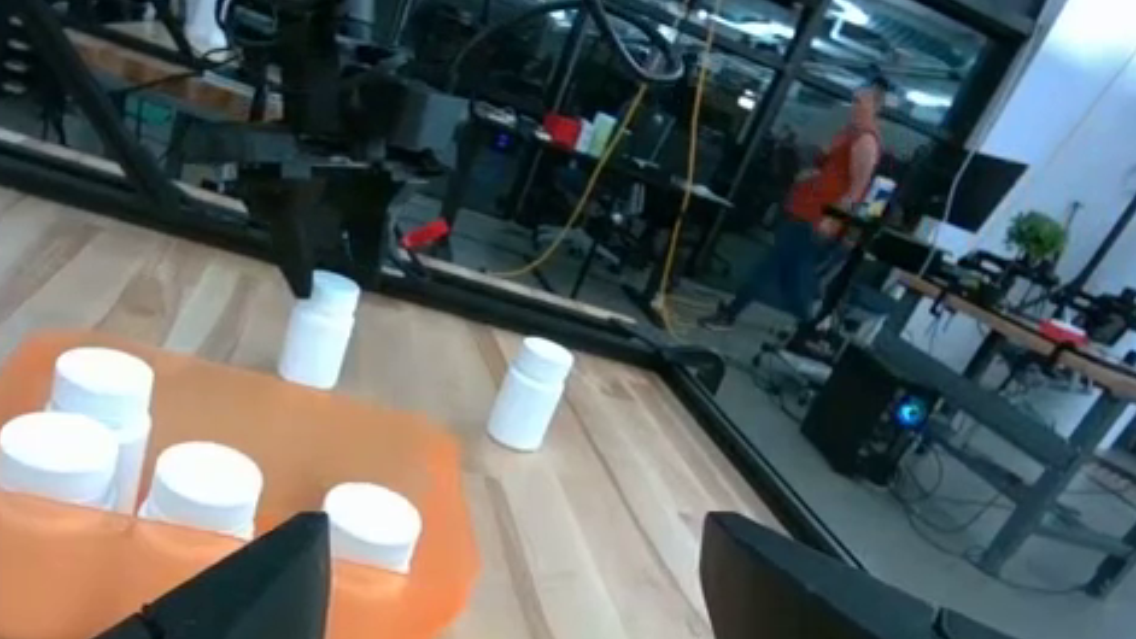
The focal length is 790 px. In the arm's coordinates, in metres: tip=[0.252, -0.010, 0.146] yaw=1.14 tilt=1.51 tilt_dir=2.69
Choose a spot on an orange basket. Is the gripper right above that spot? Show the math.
Orange basket: at (49, 567)
Where the gripper would land: below the picture
Offset right in the picture ≈ -0.110 m
Offset up in the picture ≈ 0.111 m
Picture right, in the arm's axes = (cos(yaw), sin(yaw)) = (cos(1.14), sin(1.14)) = (0.418, 0.909)
Picture up, in the arm's axes = (-sin(yaw), cos(yaw)) = (-0.909, 0.418)
Move = offset right × picture right + offset up × picture up = -0.110 × (0.418, 0.909) + 0.111 × (-0.909, 0.418) = (-0.147, -0.054) m
New position = tip + move = (0.252, -0.010) + (-0.147, -0.054) = (0.105, -0.064) m
Distance to move = √((-0.147)² + (-0.054)²) = 0.157 m
Lined up (within 0.02 m)? 0.157 ≥ 0.02, so no
